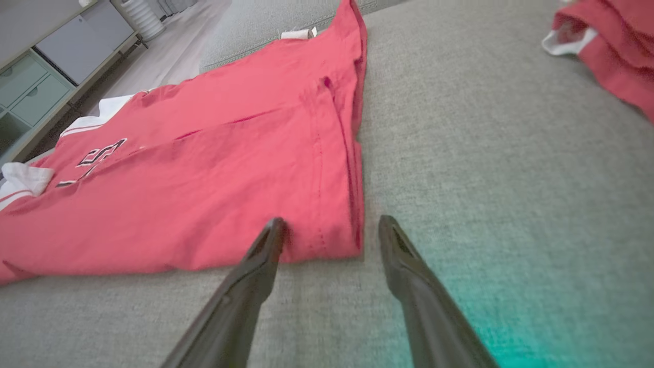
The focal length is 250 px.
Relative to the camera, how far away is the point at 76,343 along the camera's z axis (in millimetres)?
121

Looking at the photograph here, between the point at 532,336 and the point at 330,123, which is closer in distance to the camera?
the point at 532,336

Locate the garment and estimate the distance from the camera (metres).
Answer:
(214,189), 0.139 metres

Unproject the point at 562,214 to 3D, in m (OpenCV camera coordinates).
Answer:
(0.081, 0.004, 0.084)

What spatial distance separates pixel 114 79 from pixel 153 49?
433mm

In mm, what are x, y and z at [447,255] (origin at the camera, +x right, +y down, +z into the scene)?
(43, 18, 89)

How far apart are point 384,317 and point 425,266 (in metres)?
0.023

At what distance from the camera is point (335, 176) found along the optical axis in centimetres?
11.1

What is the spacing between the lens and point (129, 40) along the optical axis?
85.67 inches

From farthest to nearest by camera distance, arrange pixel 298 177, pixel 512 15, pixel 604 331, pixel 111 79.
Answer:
1. pixel 111 79
2. pixel 512 15
3. pixel 298 177
4. pixel 604 331

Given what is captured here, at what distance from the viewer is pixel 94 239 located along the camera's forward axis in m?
0.147

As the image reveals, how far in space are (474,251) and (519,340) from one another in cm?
2.9

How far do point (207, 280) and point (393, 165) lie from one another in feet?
0.330

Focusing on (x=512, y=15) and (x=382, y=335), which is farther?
(x=512, y=15)

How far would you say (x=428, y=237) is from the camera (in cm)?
9.4

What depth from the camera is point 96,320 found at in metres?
0.124

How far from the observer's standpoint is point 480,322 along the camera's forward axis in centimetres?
7.6

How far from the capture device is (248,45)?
0.416 m
